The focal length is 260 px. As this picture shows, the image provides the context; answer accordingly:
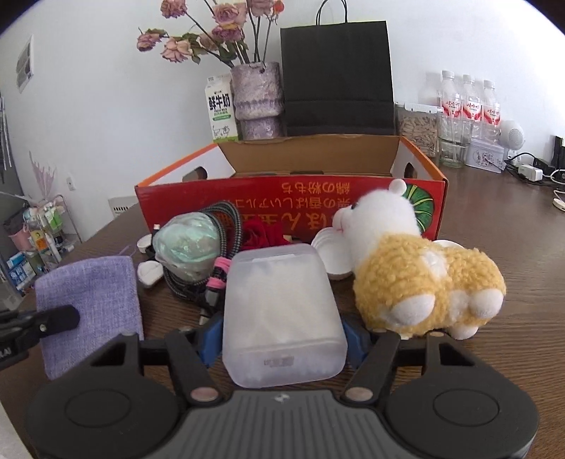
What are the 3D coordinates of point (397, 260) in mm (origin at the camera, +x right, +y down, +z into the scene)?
(61, 3, 130)

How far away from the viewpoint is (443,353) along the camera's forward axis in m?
0.075

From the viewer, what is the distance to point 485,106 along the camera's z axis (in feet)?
1.419

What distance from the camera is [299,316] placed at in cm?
11.8

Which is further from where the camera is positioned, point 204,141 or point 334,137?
point 204,141

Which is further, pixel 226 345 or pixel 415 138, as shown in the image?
pixel 415 138

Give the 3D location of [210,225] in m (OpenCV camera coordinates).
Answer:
(-0.059, -0.024, 0.208)

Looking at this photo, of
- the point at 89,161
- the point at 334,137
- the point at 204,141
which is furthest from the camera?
the point at 89,161

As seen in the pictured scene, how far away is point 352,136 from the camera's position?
15.13 inches

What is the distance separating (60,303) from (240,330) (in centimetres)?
17.2

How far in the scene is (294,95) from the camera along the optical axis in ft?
1.749

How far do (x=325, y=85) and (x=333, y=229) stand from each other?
1.509ft

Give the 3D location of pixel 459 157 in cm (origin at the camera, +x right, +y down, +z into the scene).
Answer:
(38.3, -21.1, 44.5)

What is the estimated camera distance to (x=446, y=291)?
12.2 cm

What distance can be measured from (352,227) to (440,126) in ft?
1.619

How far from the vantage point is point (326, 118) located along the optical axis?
0.544 meters

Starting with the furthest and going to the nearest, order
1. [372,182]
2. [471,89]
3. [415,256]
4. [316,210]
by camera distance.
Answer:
[471,89], [316,210], [372,182], [415,256]

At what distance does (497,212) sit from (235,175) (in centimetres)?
45.0

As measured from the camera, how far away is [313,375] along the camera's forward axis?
11.4cm

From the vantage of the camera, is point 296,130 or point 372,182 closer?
point 372,182

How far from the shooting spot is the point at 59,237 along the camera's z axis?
136.7cm

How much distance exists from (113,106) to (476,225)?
1.216 metres

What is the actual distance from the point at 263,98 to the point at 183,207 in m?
0.441
